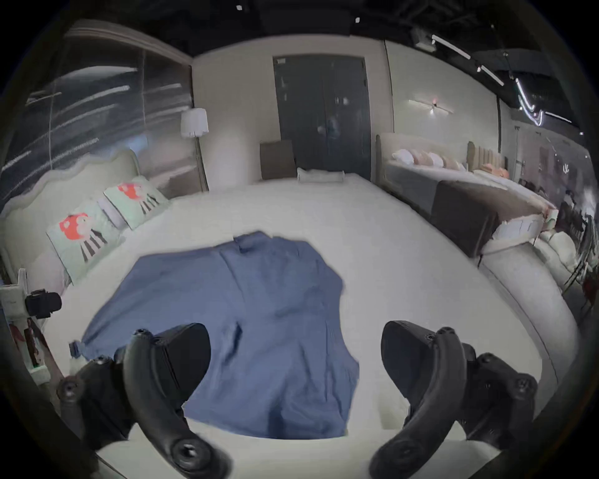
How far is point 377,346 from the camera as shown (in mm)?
216

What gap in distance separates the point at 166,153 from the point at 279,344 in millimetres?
2523

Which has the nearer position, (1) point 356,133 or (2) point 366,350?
(2) point 366,350

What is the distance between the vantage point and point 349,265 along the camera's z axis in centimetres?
38.5

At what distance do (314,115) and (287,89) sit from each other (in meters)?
0.620

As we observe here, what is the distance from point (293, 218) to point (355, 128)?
8.641ft

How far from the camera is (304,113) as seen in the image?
2.279 m

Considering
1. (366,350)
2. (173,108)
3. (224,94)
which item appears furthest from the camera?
(224,94)

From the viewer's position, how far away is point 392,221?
552 millimetres

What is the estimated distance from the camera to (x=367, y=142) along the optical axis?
2.510 m

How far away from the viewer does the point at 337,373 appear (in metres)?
0.190

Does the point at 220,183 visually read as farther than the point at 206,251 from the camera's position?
Yes

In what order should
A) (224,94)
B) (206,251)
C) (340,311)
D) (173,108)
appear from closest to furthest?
1. (340,311)
2. (206,251)
3. (173,108)
4. (224,94)

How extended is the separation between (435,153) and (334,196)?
2.875 metres

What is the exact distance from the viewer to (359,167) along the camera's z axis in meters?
2.740

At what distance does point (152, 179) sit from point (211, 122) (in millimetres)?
1448

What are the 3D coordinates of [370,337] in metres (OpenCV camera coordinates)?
(0.108, 0.148, 0.231)

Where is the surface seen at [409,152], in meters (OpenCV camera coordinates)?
(1.645, -1.315, 2.114)

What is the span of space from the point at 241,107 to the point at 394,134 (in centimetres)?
245.5

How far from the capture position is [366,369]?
190 mm

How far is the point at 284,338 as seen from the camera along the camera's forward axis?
0.799 feet

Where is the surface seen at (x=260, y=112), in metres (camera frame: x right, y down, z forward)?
(-0.599, -1.967, 2.225)
